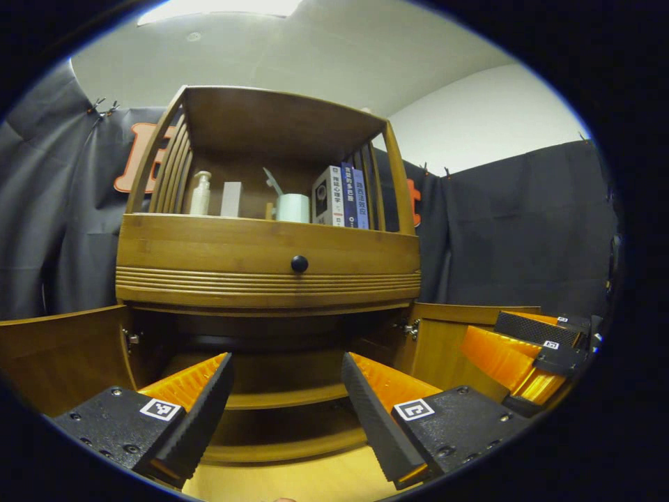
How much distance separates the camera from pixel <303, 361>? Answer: Around 52.5 cm.
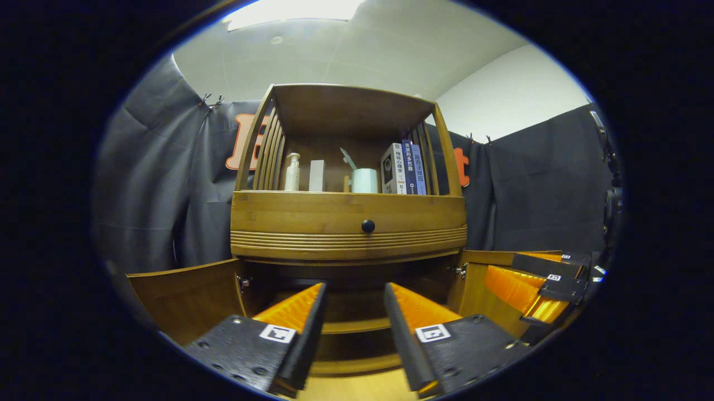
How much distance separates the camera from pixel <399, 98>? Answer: Around 48.2 cm.
